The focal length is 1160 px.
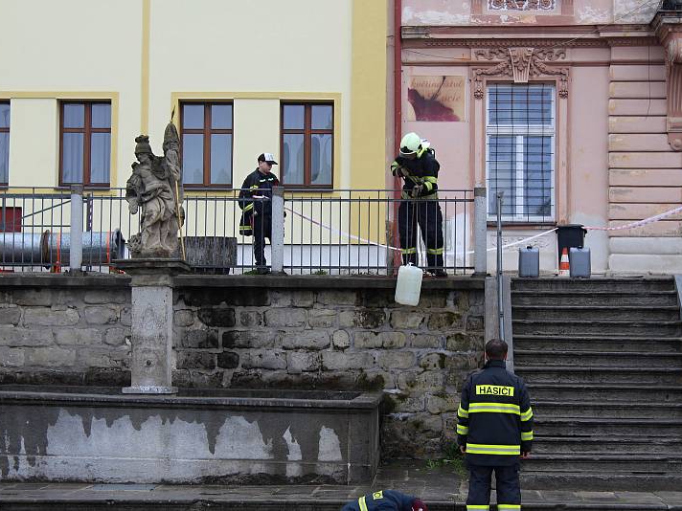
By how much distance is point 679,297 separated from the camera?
14350mm

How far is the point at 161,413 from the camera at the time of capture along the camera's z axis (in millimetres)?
12038

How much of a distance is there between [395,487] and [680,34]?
10.2 m

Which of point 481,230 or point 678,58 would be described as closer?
point 481,230

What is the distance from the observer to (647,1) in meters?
19.4

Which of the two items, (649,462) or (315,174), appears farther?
(315,174)

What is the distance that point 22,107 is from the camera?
801 inches

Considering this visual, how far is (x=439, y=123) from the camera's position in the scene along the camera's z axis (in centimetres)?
1976

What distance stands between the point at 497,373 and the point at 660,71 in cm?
1123

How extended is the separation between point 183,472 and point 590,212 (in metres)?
9.96

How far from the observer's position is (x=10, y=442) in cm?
1224

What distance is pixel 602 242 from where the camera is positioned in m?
19.4

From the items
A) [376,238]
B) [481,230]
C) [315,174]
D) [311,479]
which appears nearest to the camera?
[311,479]

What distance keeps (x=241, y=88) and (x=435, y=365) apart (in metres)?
8.05

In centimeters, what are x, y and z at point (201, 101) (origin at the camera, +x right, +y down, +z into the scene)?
(-245, -270, 2034)

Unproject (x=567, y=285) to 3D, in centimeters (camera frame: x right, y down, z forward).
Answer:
(291, 39, 1480)

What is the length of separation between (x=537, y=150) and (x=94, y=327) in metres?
8.88

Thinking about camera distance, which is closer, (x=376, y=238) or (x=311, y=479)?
(x=311, y=479)

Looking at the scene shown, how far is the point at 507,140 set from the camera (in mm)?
19890

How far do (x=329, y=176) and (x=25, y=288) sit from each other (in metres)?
6.96

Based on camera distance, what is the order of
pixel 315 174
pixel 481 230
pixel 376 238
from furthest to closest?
pixel 315 174 → pixel 376 238 → pixel 481 230

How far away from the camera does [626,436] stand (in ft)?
41.5

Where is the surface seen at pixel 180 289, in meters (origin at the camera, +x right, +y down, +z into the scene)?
(-1.97, 0.42, 14.23)
